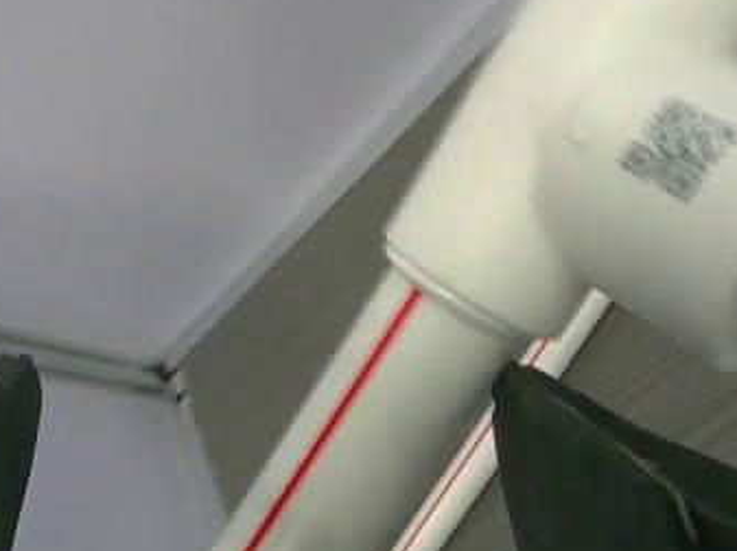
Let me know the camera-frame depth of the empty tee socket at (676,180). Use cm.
Around 11 cm
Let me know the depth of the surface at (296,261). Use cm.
Around 74 cm
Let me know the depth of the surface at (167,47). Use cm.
Around 59 cm
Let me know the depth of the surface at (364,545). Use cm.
Around 15 cm
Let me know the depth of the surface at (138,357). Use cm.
Around 84 cm
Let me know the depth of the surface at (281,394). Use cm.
Around 71 cm
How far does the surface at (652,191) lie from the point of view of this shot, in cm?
Around 11 cm
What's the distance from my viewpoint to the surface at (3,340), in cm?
Around 72 cm
